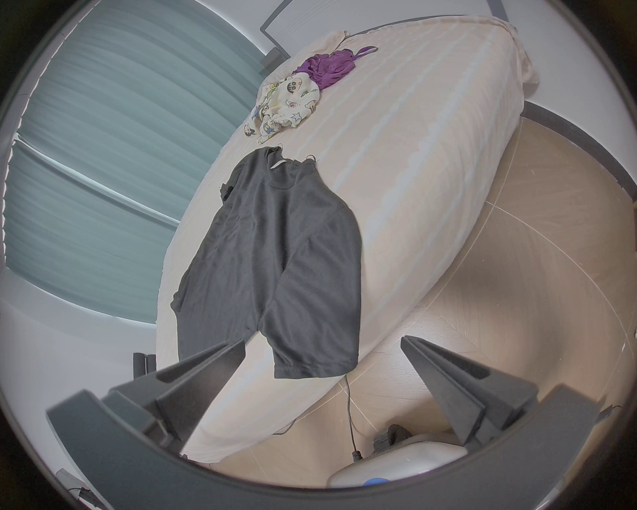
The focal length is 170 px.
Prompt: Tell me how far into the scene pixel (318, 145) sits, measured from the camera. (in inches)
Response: 10.9 in

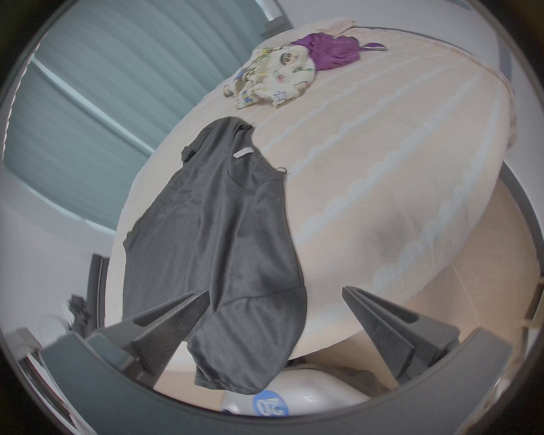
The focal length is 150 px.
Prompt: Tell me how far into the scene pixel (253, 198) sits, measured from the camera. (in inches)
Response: 7.4 in

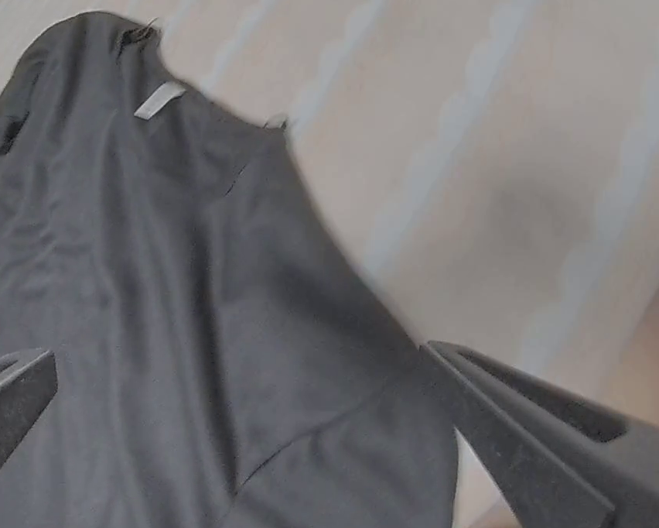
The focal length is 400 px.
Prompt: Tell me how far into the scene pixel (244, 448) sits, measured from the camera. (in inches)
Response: 7.1 in

